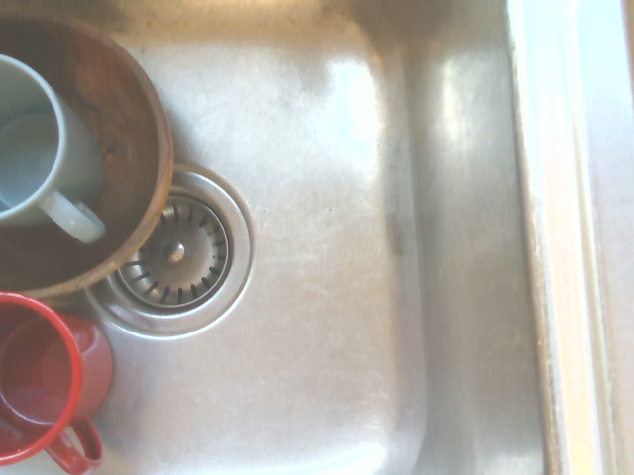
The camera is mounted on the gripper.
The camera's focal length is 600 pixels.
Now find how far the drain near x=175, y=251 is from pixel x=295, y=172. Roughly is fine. 10 centimeters
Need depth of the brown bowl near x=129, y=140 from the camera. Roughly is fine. 40 centimeters
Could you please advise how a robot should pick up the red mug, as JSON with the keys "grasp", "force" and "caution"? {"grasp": "Grip the handle or the rim from above", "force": "gentle but firm", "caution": "Keep it upright in case it holds liquid, and avoid knocking the items nearby"}
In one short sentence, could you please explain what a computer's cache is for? A cache keeps frequently used data close at hand so that it can be accessed more quickly.
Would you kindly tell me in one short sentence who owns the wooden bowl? I'm sorry, but the photo doesn't show who owns it.
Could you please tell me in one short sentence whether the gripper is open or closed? I'm afraid I can't tell, as no part of the gripper is visible in the photo.
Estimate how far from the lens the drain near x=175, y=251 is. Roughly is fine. 42 centimeters
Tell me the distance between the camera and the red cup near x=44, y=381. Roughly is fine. 38 centimeters
